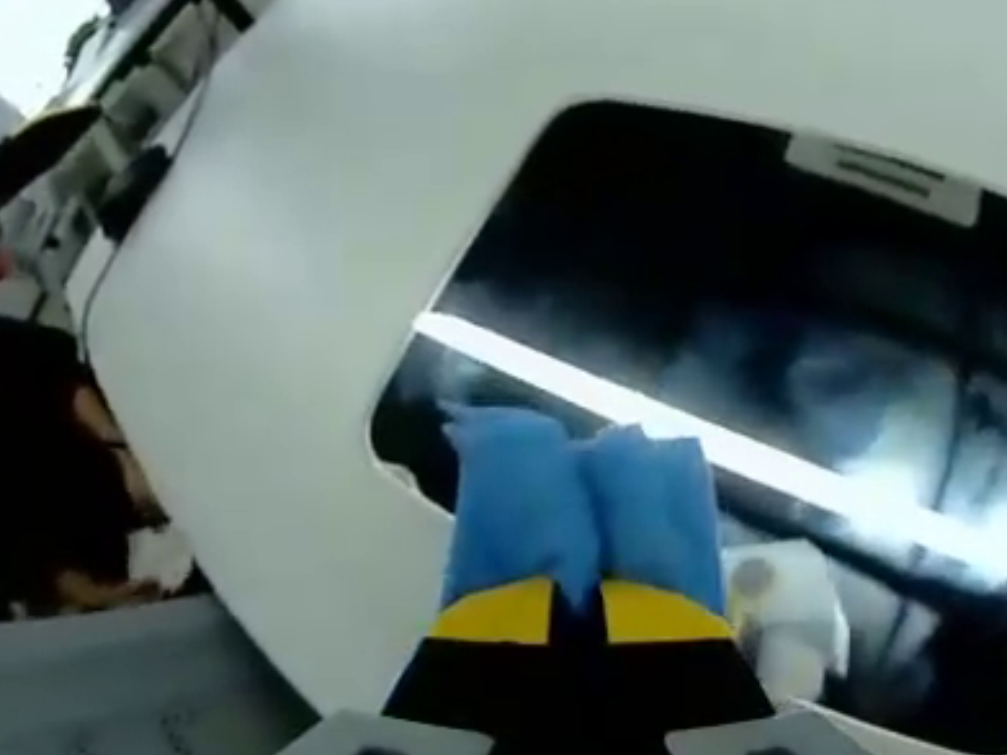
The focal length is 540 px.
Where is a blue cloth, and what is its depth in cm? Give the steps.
Pixel: (614, 506)
Opposite edges: (457, 505), (715, 513)
Apparent span = √((715 − 457)² + (513 − 505)²) = 258 px
Physical span ≈ 5.7 cm
Distance from the camera = focal length × physical span ÷ apparent span = 540 × 5.7 ÷ 258 = 11.9 cm
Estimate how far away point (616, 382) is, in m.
0.148
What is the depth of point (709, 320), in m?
0.146
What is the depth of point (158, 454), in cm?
22.2
